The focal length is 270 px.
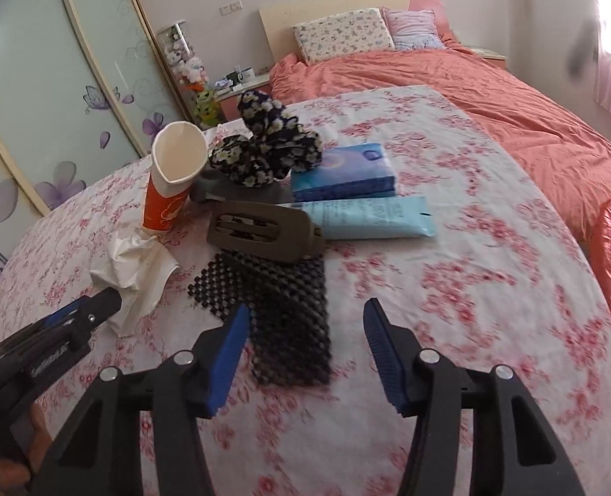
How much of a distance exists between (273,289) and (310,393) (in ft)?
0.179

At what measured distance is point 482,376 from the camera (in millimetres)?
66

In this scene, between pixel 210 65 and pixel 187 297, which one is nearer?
pixel 187 297

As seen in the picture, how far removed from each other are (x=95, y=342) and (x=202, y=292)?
4.65 inches

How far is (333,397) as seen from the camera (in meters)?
0.110

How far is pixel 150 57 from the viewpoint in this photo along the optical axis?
1.415 m

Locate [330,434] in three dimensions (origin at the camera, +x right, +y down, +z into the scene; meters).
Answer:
(0.011, 0.084, 0.098)

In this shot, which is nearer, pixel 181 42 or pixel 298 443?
pixel 298 443

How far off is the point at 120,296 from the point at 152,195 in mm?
78

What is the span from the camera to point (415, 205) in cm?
16.2

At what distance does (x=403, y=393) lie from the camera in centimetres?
6.5

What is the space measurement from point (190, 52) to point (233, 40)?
0.347 meters

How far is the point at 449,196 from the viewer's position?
16.9cm

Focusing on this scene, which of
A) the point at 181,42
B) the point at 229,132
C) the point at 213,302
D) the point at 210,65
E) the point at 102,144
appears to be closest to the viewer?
the point at 213,302

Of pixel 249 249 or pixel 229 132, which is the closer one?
pixel 249 249

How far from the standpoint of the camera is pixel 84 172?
92.2 centimetres

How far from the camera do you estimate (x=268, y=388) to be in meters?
0.119

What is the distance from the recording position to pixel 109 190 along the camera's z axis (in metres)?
0.358

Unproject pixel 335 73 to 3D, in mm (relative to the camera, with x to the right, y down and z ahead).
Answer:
(163, -943, 1220)

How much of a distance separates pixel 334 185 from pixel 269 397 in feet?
0.440

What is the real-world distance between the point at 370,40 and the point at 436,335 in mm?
1995

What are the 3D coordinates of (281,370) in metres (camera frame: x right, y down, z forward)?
(-0.012, 0.060, 0.121)

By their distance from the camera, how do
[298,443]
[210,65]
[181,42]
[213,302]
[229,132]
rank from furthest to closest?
1. [210,65]
2. [181,42]
3. [229,132]
4. [213,302]
5. [298,443]
